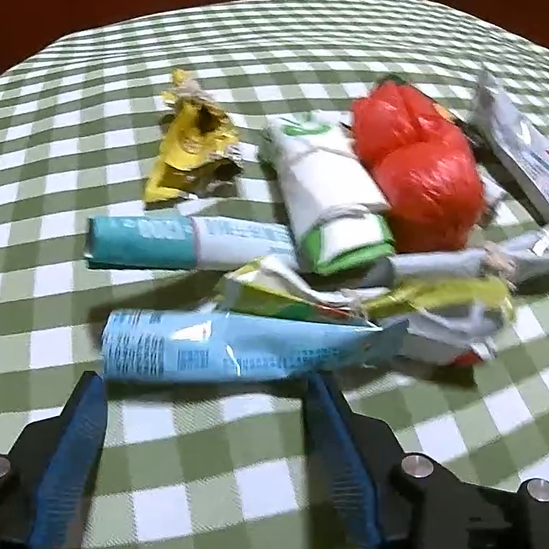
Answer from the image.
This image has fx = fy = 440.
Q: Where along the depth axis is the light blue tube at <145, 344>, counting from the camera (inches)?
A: About 4.6 inches.
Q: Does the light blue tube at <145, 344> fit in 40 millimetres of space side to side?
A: Yep.
